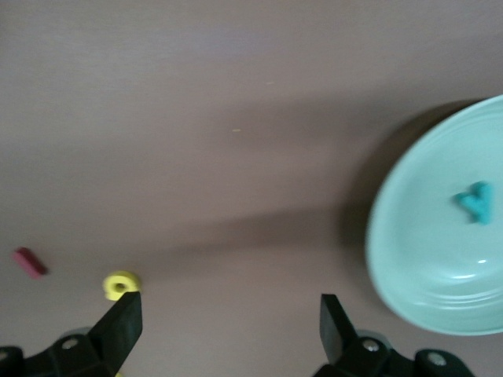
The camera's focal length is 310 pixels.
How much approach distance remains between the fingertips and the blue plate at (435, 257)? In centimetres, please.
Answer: 8.7 centimetres.
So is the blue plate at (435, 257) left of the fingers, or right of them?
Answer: Right.
